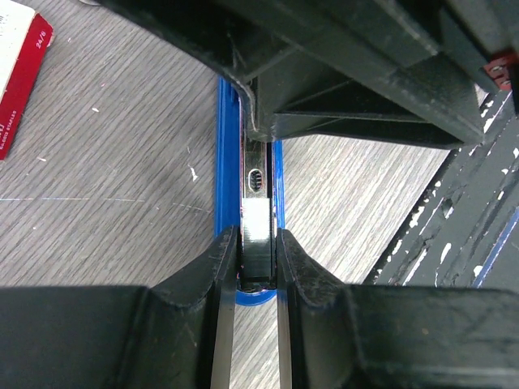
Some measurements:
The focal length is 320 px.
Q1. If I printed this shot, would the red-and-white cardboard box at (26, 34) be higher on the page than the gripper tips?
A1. Yes.

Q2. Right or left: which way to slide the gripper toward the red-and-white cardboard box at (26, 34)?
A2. Left.

